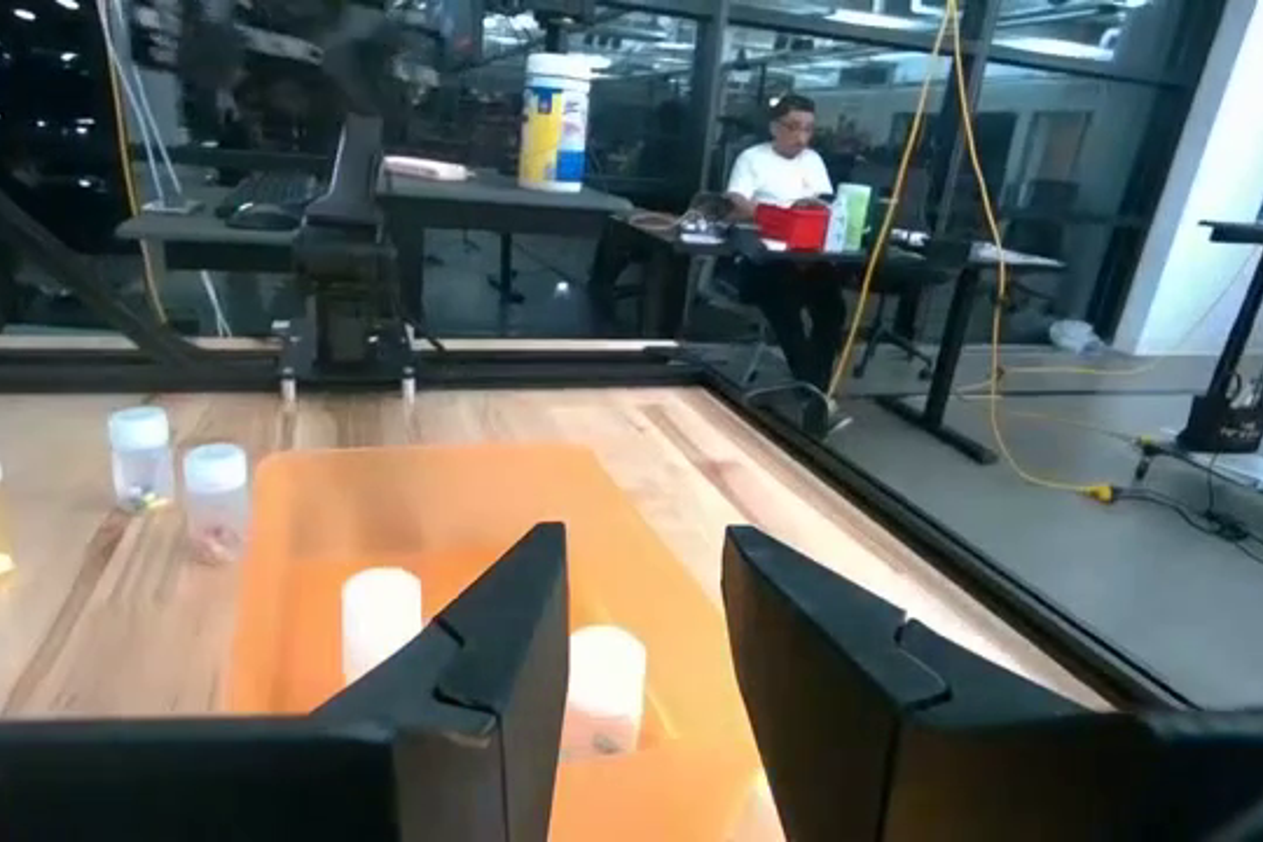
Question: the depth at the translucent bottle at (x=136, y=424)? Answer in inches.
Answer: 18.1in

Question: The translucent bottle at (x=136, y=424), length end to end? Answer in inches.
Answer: 2.5in

